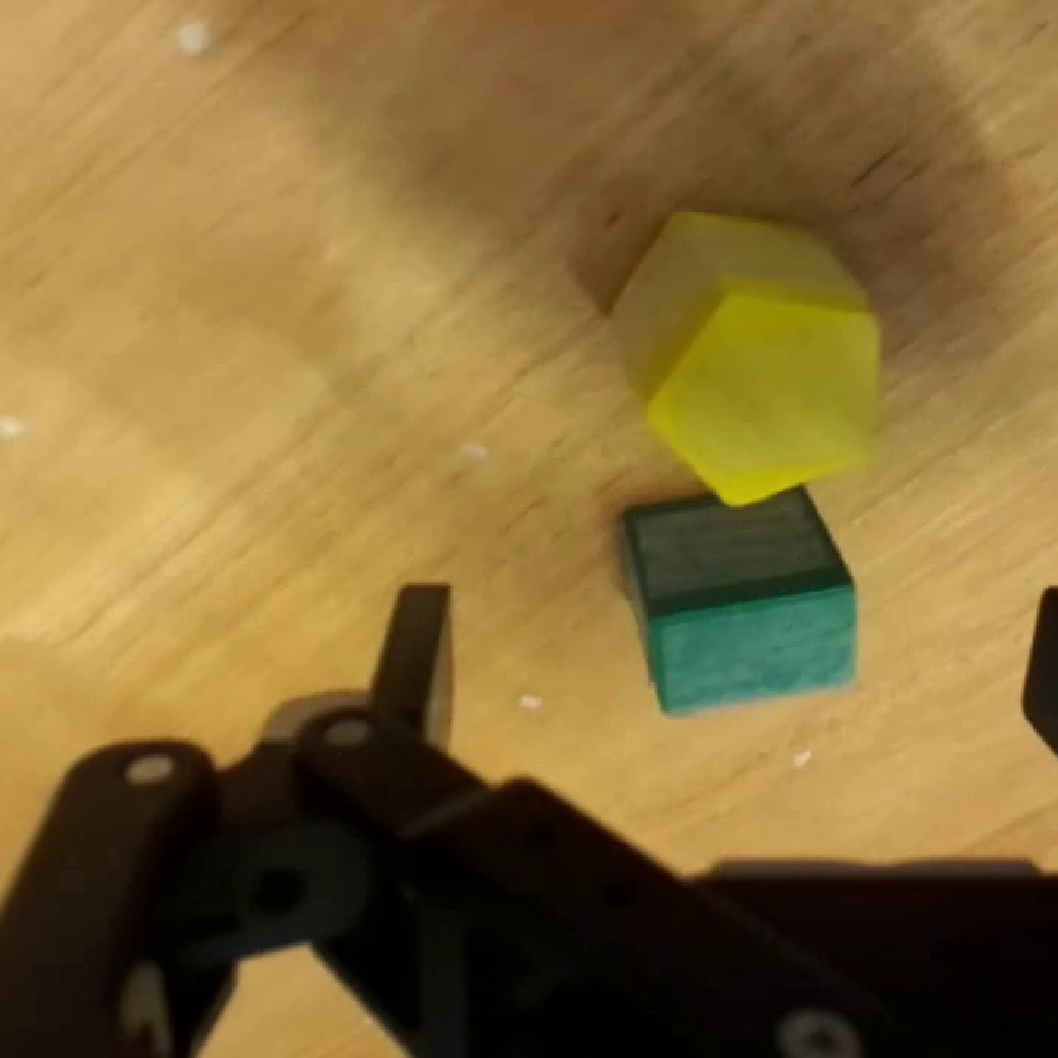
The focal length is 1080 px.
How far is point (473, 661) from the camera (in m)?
0.253
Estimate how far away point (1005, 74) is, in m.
0.184
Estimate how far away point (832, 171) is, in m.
0.192
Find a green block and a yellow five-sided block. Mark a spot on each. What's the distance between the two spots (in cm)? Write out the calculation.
Green block: pixel (739, 578), depth ≈ 20.7 cm
Yellow five-sided block: pixel (747, 328), depth ≈ 16.3 cm
Difference in the image plane ≈ 4.0 cm
Depth difference = 20.7 - 16.3 = 4.4 cm
Total distance = sqrt(difference in the image plane^2 + depth difference^2) = sqrt(4.0^2 + 4.4^2) = 5.9 cm
